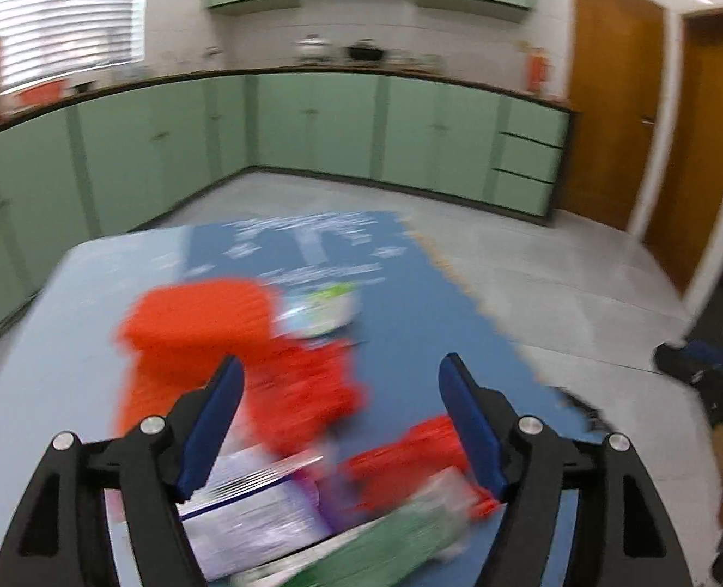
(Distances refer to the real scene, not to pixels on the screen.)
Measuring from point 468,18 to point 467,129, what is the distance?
39.15 inches

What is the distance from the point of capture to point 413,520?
146 mm

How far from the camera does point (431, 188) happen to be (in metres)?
1.999

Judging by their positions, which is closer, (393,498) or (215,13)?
(393,498)

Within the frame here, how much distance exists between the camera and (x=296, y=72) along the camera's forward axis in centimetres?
178.2

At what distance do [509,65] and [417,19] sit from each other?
73.6 centimetres

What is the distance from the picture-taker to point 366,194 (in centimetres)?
202.3

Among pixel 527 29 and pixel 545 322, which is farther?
pixel 527 29

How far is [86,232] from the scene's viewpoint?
1090 millimetres

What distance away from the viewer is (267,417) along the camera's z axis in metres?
0.179

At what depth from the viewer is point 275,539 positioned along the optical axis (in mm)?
124

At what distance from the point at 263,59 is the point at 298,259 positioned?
275.7 cm

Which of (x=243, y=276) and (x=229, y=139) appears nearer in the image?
(x=243, y=276)

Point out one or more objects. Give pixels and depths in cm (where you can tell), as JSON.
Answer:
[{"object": "dark bag", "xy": [710, 371]}, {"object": "green pack", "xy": [368, 567]}, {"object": "orange net bag", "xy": [198, 322]}, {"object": "blue table", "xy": [426, 300], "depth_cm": 35.7}]

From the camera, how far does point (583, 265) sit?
5.058 feet

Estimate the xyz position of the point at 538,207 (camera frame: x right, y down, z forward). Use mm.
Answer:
(1118, -524, 1836)

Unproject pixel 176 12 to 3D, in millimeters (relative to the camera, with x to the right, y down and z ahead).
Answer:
(-1281, -1977, 1436)

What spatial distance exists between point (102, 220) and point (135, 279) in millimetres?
1262
